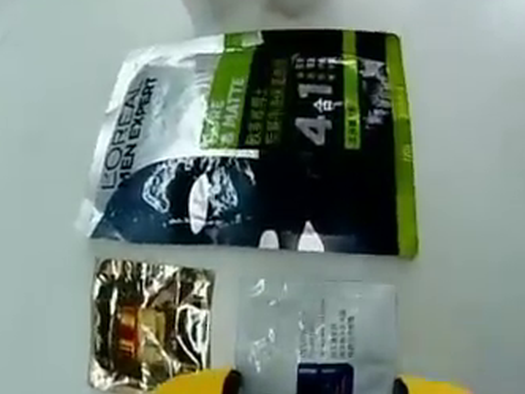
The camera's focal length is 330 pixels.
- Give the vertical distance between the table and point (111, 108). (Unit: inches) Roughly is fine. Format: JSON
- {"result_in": 0}
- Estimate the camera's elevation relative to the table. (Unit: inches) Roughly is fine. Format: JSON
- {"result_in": 5}
